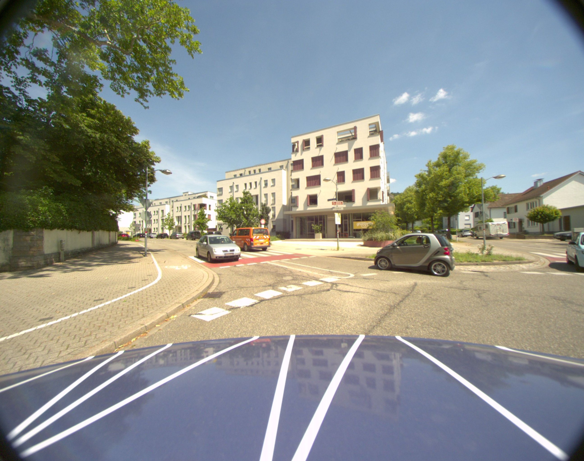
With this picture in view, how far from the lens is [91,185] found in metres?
14.8

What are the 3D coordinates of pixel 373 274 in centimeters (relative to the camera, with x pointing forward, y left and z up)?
(804, -316, -165)

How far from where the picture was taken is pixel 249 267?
32.9 feet

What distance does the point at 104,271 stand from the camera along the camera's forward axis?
904 centimetres

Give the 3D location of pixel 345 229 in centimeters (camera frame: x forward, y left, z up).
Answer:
(3366, -861, 56)

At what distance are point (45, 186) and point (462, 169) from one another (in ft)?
122

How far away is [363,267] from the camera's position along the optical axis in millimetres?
9655

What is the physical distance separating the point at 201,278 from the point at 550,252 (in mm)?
23026

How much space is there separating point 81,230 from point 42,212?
4.01 metres

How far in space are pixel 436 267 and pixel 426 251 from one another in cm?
59

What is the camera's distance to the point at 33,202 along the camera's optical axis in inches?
345

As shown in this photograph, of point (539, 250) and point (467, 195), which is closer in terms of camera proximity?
point (539, 250)

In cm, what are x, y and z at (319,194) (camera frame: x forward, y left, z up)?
(3054, -387, 566)

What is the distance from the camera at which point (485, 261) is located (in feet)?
32.6

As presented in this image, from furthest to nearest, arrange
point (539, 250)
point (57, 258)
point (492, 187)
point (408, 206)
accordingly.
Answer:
1. point (408, 206)
2. point (492, 187)
3. point (539, 250)
4. point (57, 258)

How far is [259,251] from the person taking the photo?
17498 mm

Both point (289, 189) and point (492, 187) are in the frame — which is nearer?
point (492, 187)

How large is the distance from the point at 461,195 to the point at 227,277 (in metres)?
28.0

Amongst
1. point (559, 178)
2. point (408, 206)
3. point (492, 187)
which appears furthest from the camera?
point (408, 206)

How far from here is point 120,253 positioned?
48.2 ft

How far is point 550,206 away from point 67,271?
50.4 m

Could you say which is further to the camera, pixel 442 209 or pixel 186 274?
pixel 442 209

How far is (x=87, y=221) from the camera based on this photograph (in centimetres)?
1259
